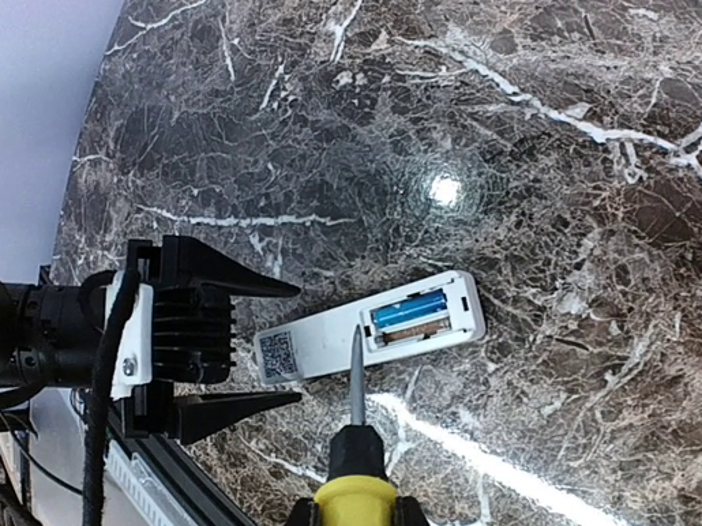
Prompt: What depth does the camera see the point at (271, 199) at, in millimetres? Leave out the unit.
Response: 328

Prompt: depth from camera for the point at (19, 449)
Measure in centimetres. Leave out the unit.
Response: 74.0

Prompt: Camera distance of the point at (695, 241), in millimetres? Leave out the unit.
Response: 171

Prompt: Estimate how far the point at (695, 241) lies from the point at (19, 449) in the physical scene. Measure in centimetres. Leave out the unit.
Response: 108.3

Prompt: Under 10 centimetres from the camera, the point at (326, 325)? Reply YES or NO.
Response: NO

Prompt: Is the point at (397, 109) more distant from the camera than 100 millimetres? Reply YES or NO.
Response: YES

